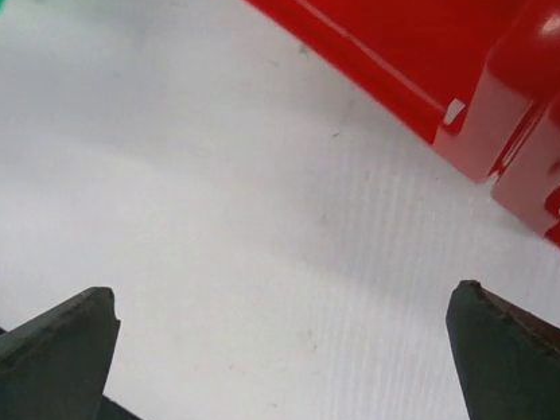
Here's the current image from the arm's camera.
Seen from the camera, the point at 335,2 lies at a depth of 13.3 centimeters.
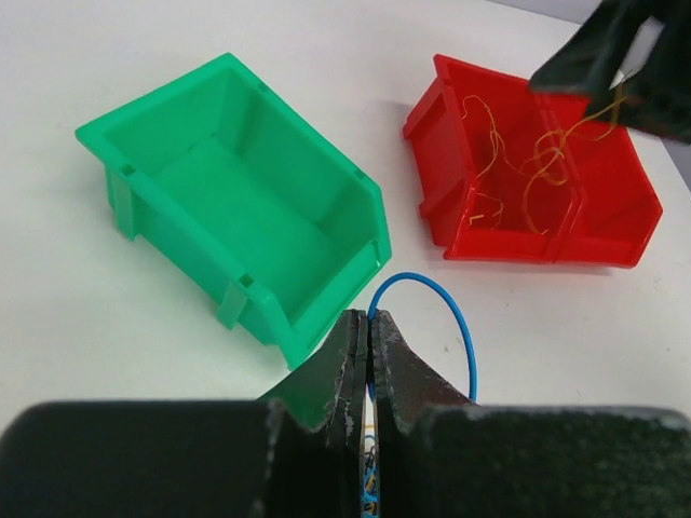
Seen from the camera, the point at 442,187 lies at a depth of 39.8 centimeters.
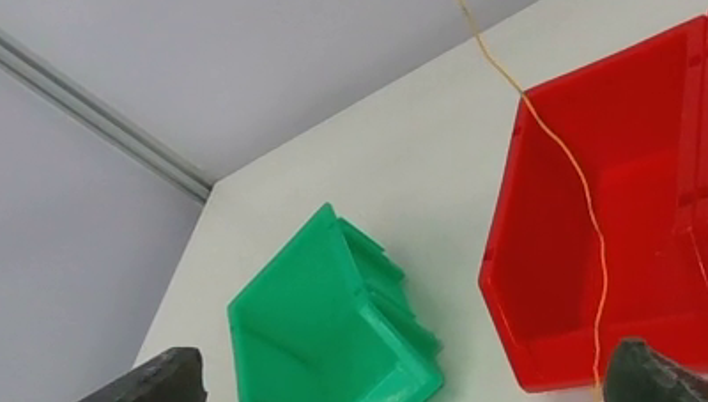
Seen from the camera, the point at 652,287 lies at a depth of 40.8 centimeters.
